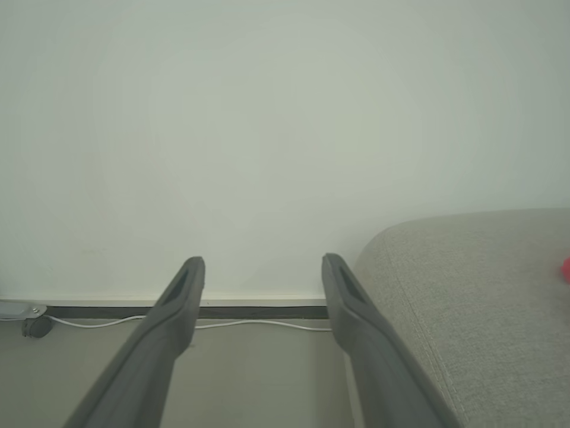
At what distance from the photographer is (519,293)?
0.849 feet

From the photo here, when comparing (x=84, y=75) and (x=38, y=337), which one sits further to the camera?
(x=38, y=337)

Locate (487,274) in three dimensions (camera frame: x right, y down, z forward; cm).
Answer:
(19.0, 5.8, 28.8)

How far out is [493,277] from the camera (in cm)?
28.2

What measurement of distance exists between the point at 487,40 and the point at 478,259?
329mm

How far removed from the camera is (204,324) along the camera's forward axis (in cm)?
70.1

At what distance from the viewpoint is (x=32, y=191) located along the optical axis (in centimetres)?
56.6

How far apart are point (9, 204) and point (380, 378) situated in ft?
2.666

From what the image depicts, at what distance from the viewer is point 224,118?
0.499 m

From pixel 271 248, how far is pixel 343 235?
152mm

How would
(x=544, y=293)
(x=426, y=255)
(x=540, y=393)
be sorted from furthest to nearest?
(x=426, y=255) > (x=544, y=293) > (x=540, y=393)

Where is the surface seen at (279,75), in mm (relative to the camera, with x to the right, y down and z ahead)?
(-11, -212, 469)

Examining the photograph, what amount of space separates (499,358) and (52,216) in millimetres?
771

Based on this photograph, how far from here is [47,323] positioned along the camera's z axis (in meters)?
0.692

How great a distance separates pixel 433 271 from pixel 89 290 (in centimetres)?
77.2

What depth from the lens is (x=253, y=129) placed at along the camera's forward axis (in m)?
0.507

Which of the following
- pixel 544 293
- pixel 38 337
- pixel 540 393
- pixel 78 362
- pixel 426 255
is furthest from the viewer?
pixel 38 337

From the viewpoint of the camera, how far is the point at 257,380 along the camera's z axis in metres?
0.568

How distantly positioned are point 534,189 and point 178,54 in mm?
642

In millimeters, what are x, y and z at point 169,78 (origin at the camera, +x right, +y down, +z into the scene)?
(-186, -217, 472)

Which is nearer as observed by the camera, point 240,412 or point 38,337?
point 240,412

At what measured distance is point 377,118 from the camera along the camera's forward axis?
49.7cm

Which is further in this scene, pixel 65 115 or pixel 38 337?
pixel 38 337
